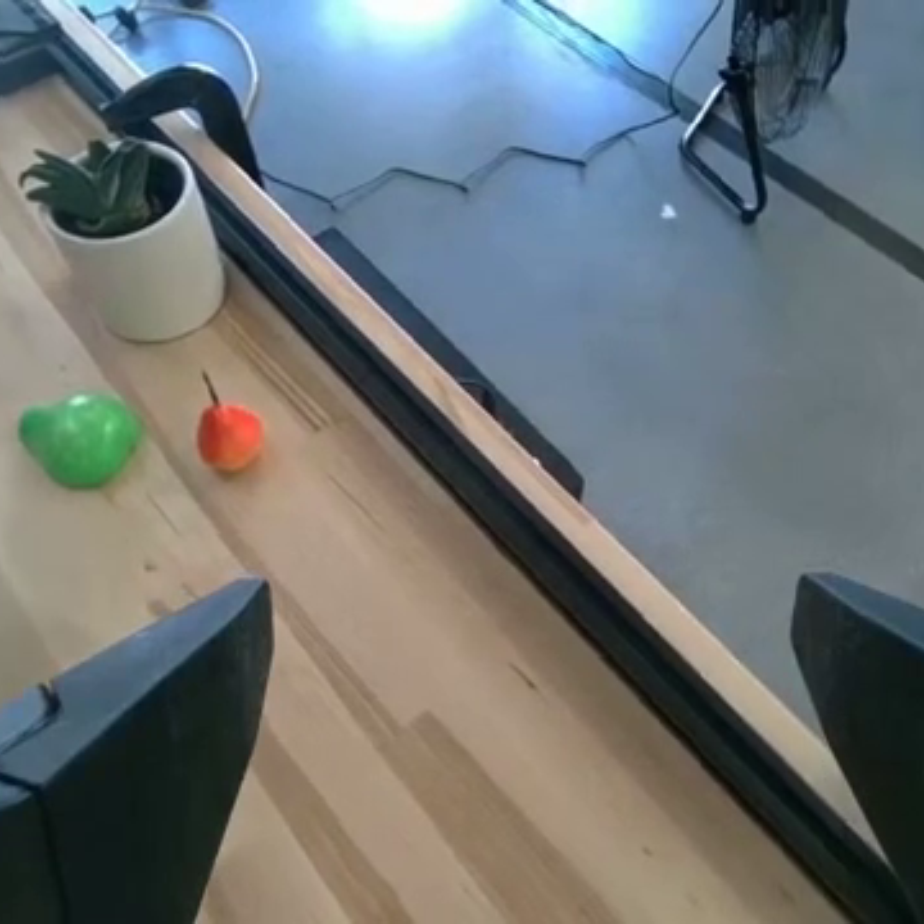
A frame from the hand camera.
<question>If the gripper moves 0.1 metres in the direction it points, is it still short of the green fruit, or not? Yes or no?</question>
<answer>Yes.</answer>
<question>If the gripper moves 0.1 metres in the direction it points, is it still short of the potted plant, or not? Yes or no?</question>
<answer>Yes.</answer>
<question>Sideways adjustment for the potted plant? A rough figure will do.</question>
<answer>Something like 0.17 metres to the left.</answer>
